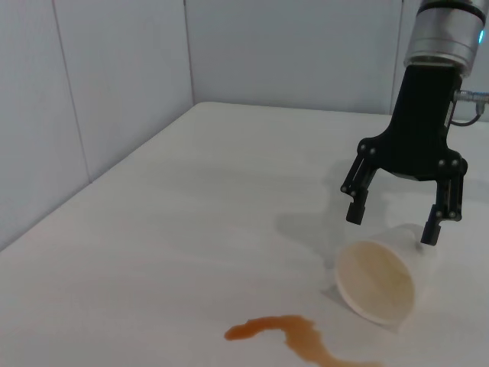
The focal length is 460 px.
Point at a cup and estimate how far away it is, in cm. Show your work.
Pixel: (383, 271)
Opposite edges: (375, 235), (405, 318)
Apparent size = √((405 − 375)² + (318 − 235)²) = 88 px
Physical size ≈ 7.4 cm
Depth = focal length × physical size / apparent size = 460 × 7.4 / 88 = 38.7 cm
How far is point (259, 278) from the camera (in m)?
0.455
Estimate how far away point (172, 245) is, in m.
0.509
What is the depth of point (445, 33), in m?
0.393
